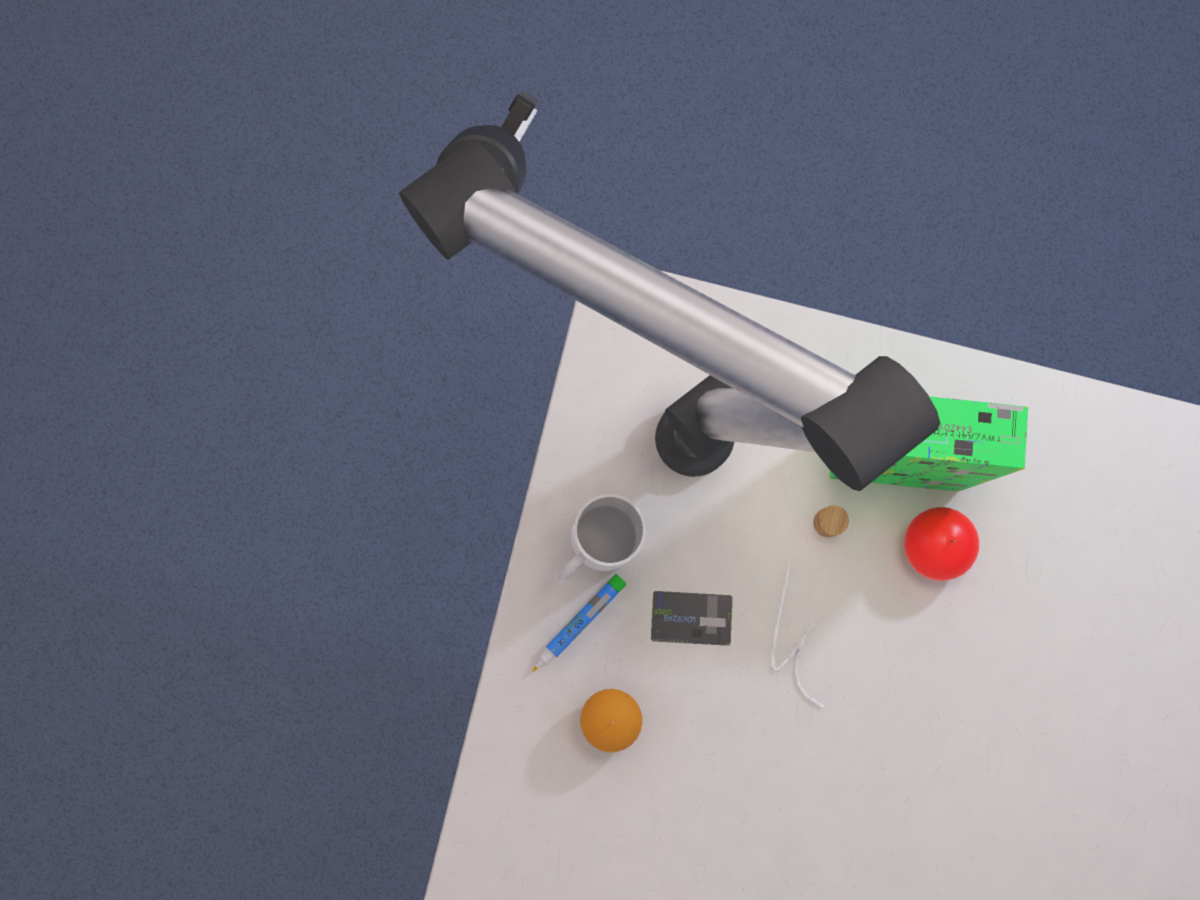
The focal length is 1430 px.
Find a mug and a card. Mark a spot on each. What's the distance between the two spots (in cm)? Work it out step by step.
Mug: at (605, 534), depth ≈ 154.0 cm
Card: at (691, 618), depth ≈ 153.6 cm
Difference across the image ≈ 12.9 cm
Depth difference = 154.0 − 153.6 = 0.4 cm
Distance = √(difference across the image² + depth difference²) = √(12.9² + 0.4²) = 12.9 cm
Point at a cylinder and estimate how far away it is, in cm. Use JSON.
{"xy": [831, 521], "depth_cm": 152.3}
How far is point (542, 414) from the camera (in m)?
2.469
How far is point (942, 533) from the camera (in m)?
1.489
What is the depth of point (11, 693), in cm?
236.8
